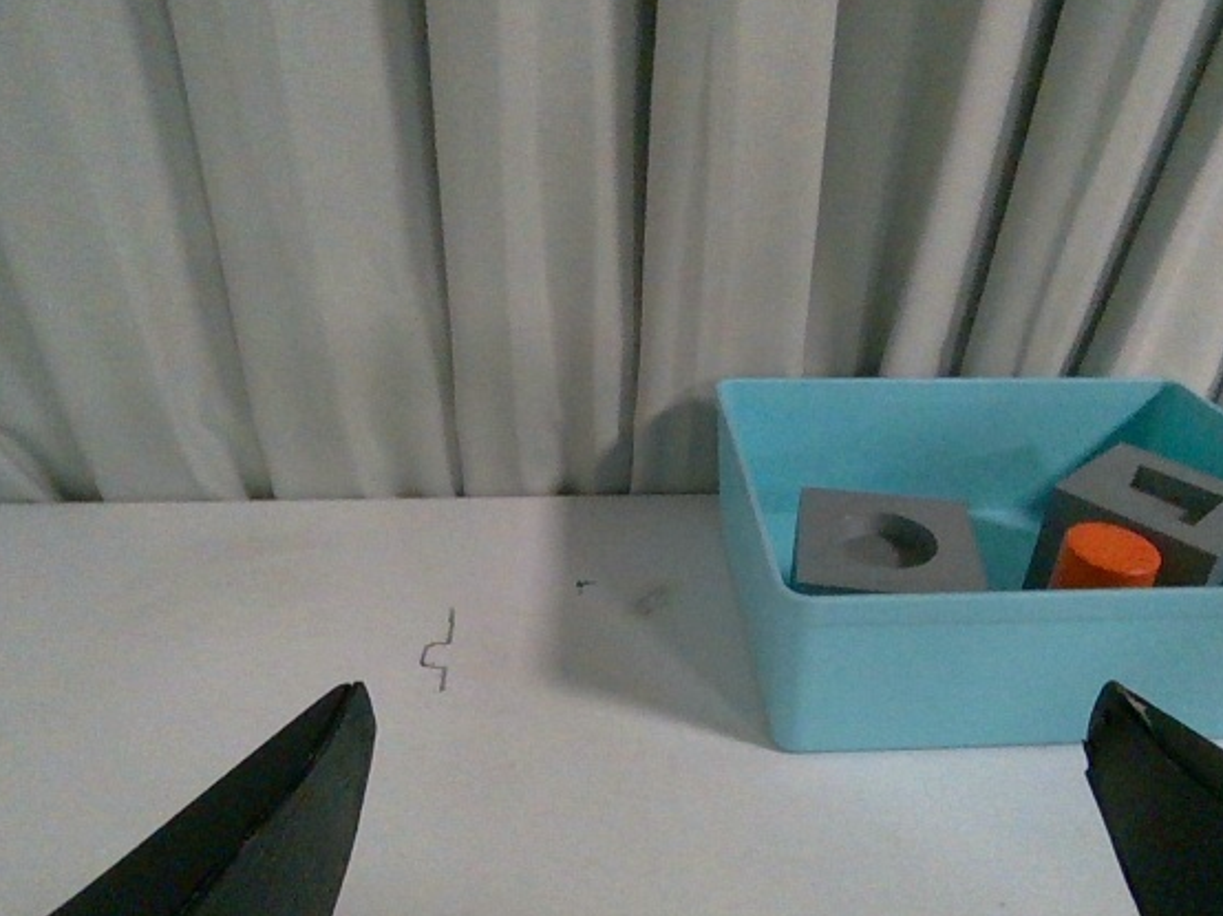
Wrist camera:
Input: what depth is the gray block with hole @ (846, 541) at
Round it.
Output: 46 cm
